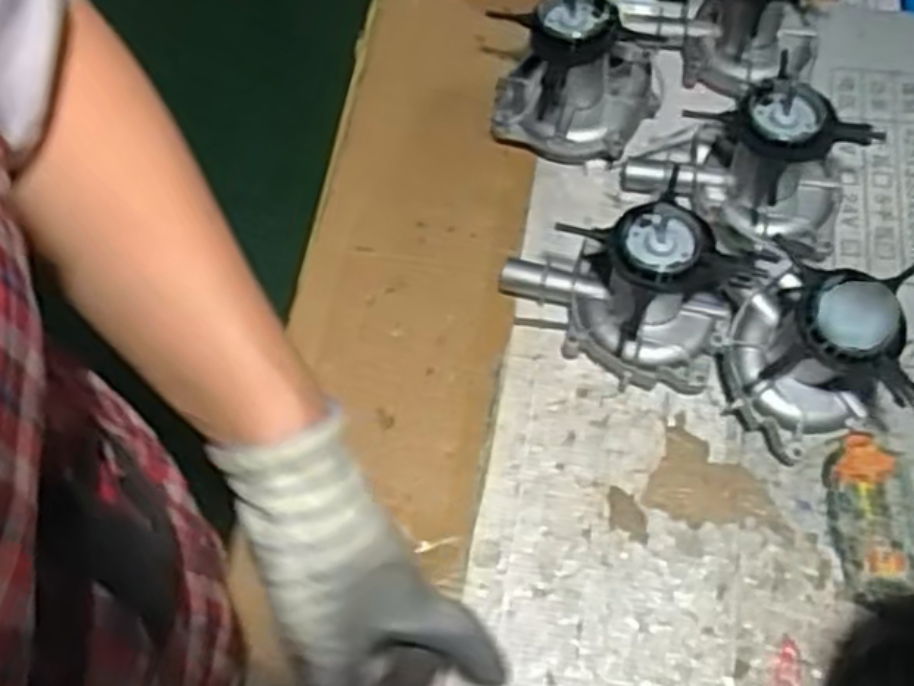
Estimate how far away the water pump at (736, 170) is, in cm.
67.7
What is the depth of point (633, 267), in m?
0.581
